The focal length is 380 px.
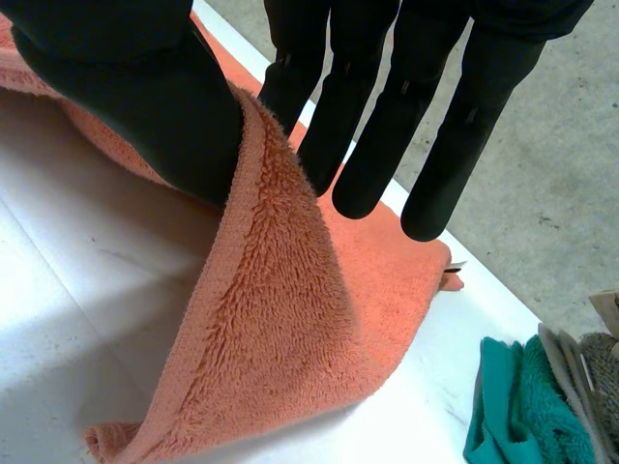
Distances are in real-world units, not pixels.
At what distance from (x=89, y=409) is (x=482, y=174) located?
571 mm

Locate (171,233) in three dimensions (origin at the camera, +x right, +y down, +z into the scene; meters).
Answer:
(-0.072, 0.002, 0.205)

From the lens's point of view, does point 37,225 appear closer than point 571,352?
Yes

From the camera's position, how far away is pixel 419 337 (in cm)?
28.9

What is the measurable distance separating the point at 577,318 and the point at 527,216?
0.534 ft

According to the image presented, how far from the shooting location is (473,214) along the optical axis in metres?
0.58

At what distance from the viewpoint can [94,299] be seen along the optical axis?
0.501 ft

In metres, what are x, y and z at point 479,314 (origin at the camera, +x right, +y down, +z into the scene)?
(0.186, 0.092, 0.407)

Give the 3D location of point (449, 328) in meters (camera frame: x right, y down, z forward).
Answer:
(0.126, 0.087, 0.334)

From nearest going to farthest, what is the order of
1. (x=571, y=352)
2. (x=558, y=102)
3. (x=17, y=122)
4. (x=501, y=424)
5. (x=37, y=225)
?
(x=37, y=225) → (x=17, y=122) → (x=501, y=424) → (x=571, y=352) → (x=558, y=102)

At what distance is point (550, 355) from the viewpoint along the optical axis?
0.919 ft

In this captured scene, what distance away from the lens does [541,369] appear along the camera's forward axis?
27.7 cm

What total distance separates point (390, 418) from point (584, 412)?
0.411ft

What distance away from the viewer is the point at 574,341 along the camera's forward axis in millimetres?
307

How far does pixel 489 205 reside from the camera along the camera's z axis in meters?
0.57

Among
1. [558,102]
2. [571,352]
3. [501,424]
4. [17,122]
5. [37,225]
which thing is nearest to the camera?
[37,225]

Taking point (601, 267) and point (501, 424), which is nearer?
point (501, 424)

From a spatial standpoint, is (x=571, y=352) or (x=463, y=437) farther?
(x=571, y=352)

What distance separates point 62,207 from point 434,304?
303mm

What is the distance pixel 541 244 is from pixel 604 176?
0.384 feet

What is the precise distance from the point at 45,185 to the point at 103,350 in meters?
0.09

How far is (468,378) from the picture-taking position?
29.1cm

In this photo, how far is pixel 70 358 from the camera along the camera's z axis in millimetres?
132
